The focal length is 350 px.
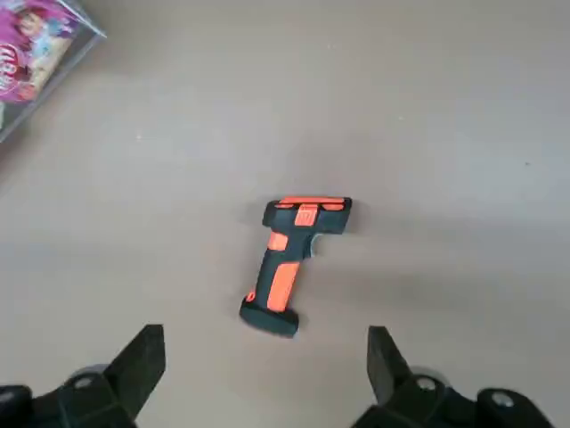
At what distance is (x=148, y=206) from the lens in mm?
475

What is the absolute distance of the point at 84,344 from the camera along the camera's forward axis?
1.639 feet

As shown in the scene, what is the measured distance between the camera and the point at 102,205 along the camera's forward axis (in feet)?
1.57

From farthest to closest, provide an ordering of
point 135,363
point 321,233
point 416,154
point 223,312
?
point 223,312 → point 416,154 → point 321,233 → point 135,363

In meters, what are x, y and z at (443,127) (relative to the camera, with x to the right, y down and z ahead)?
(0.201, -0.117, 0.439)

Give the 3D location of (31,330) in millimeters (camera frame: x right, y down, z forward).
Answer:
(-374, 163, 502)

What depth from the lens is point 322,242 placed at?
1.522 ft

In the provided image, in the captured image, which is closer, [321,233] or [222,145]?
[321,233]

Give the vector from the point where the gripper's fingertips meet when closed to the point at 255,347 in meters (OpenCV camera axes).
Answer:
(-0.036, 0.129, 0.328)

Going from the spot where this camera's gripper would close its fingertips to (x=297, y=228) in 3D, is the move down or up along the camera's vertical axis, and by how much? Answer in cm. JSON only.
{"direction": "up", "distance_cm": 3.9}

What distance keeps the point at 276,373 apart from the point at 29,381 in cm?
36.9

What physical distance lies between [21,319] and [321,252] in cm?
44.7

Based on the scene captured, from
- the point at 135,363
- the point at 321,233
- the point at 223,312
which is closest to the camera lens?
the point at 135,363

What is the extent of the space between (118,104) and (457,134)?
44.9cm

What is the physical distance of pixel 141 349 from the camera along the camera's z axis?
0.388ft

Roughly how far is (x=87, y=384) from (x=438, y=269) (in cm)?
44.2

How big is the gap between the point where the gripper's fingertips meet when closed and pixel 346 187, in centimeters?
32.4

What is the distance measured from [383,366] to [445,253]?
38.5cm

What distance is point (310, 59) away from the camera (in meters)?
0.44

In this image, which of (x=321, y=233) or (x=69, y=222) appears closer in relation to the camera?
(x=321, y=233)

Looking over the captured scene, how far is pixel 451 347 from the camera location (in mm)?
463

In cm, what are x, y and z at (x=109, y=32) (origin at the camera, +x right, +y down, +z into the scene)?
(-23.7, -24.9, 45.7)

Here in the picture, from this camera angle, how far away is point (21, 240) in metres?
0.49

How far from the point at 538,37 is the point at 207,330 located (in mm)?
571

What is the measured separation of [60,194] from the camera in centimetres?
48.1

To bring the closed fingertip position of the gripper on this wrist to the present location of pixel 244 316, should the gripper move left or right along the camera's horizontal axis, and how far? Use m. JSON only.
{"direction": "left", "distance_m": 0.047}

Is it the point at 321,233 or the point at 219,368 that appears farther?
the point at 219,368
